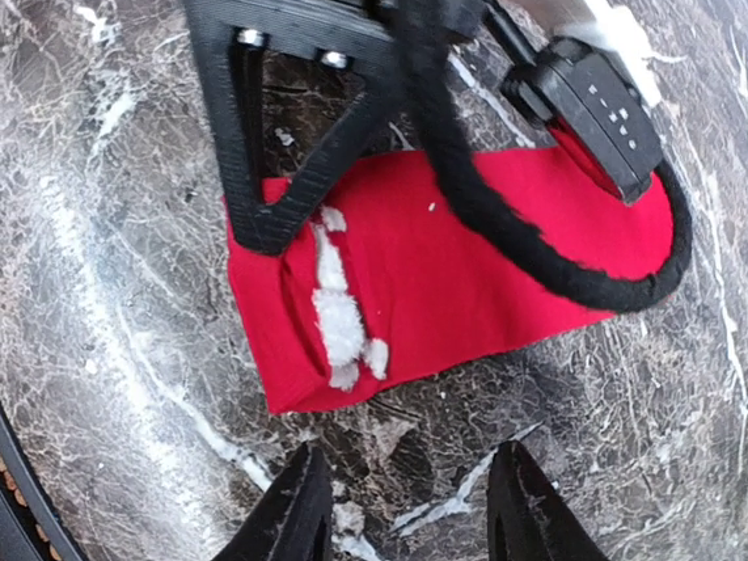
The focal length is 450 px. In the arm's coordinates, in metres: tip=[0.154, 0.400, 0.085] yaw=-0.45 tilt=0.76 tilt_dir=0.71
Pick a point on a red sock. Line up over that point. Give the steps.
Red sock: at (440, 303)
Spot straight below the gripper: (340, 406)
Error right in the picture: about 0.037 m
Error up in the picture: about 0.034 m
Picture right, in the arm's axes = (cos(yaw), sin(yaw)) = (cos(-0.45), sin(-0.45)) = (0.900, -0.435)
Picture up, in the arm's axes = (-sin(yaw), cos(yaw)) = (0.435, 0.900)
Move = error right * picture right + error up * picture up = 0.037 * (0.900, -0.435) + 0.034 * (0.435, 0.900) = (0.048, 0.015) m
Target = tip + move = (0.154, 0.400) + (0.048, 0.015) = (0.202, 0.415) m
Length of the move = sqrt(0.048^2 + 0.015^2) = 0.050 m
Lined up before moving (within 0.02 m)? 0.050 >= 0.02, so no
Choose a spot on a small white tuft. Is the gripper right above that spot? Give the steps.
Small white tuft: at (376, 350)
Spot straight below the gripper: (340, 406)
Error right in the picture: about 0.013 m
Error up in the picture: about 0.019 m
Picture right, in the arm's axes = (cos(yaw), sin(yaw)) = (cos(-0.45), sin(-0.45)) = (0.900, -0.435)
Picture up, in the arm's axes = (-sin(yaw), cos(yaw)) = (0.435, 0.900)
Move = error right * picture right + error up * picture up = 0.013 * (0.900, -0.435) + 0.019 * (0.435, 0.900) = (0.020, 0.011) m
Target = tip + move = (0.154, 0.400) + (0.020, 0.011) = (0.174, 0.411) m
Length of the move = sqrt(0.020^2 + 0.011^2) = 0.023 m
Lined up (within 0.02 m)? 0.023 >= 0.02, so no
